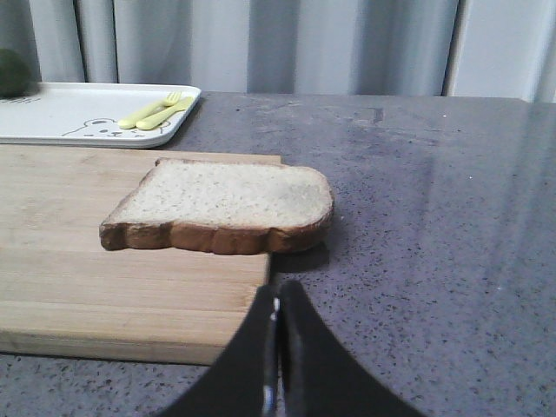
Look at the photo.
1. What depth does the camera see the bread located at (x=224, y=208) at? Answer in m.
0.276 metres, roughly.
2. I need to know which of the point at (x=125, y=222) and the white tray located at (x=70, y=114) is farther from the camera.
The white tray located at (x=70, y=114) is further away.
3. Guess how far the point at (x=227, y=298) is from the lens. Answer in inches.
That's 8.7 inches.
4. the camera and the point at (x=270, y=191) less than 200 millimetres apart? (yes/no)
no
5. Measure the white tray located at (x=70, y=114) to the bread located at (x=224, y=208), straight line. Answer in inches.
About 15.3 inches apart.
